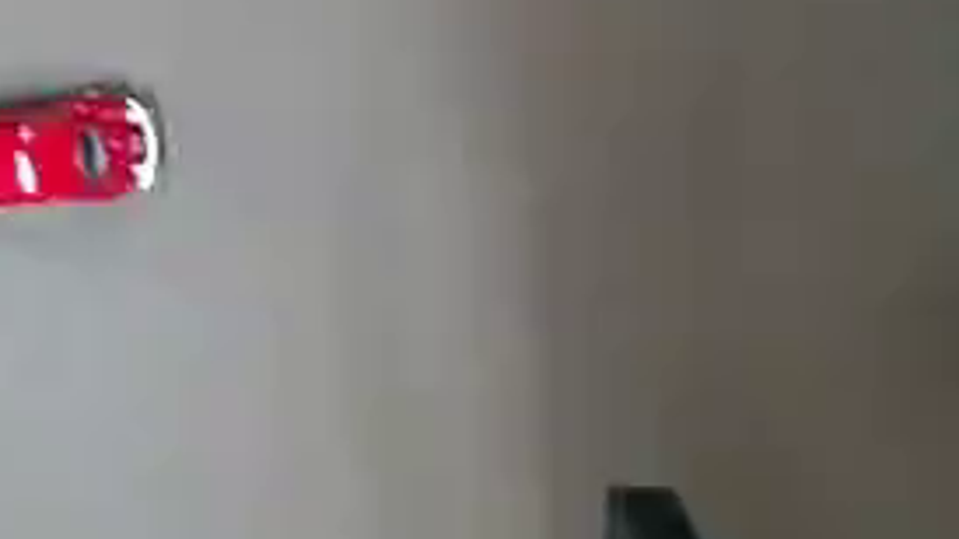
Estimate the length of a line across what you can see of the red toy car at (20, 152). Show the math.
True size ≈ 4.2 cm
Edges: (15, 105), (26, 203)
Size in pixels = √((26 - 15)² + (203 - 105)²) = 99 px
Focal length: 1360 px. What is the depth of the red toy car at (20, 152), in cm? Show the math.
Distance = focal length · true size / size in pixels = 1360 · 4.2 / 99 = 57.7 cm
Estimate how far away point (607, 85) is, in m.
0.60
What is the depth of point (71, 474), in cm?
62.0
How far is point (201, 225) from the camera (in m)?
0.60
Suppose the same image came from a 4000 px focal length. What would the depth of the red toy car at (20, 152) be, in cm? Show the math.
Distance = focal length · true size / size in pixels = 4000 · 4.2 / 99 = 169.7 cm
